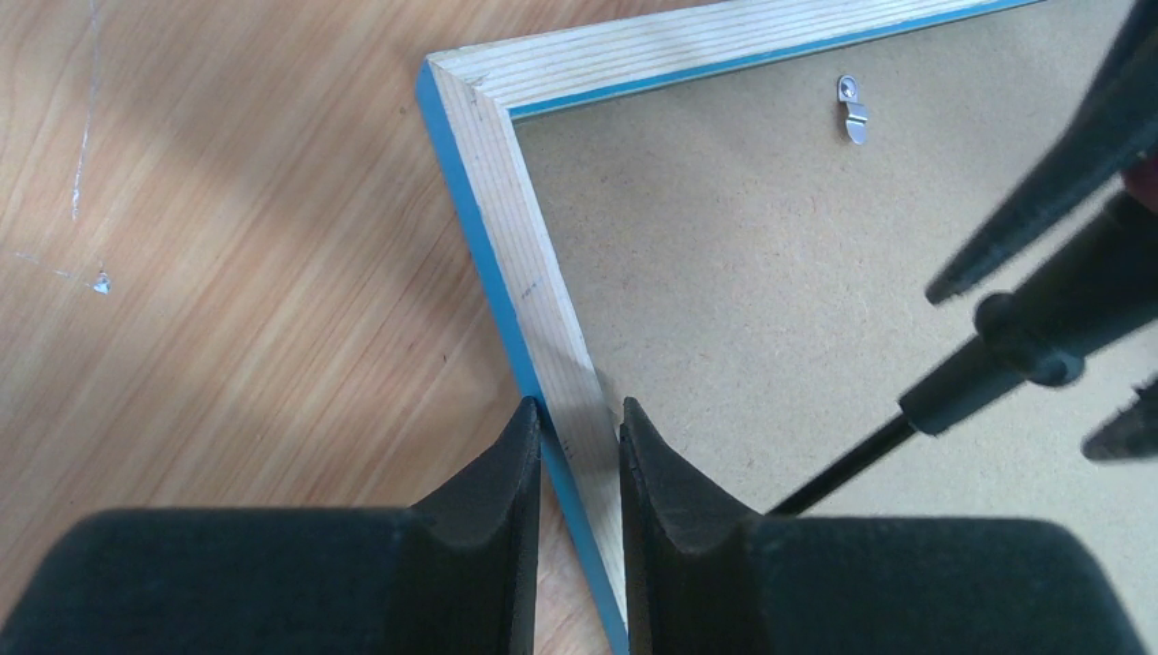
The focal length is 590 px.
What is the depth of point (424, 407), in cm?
14.6
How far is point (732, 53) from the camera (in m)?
0.16
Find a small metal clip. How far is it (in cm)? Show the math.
Pixel: (845, 88)
Endpoints: (845, 75), (862, 142)
Apparent size = √((862 − 845)² + (142 − 75)²) = 69 px
Physical size ≈ 2.2 cm
Depth = focal length × physical size / apparent size = 590 × 2.2 / 69 = 18.8 cm
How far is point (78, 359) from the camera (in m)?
0.12
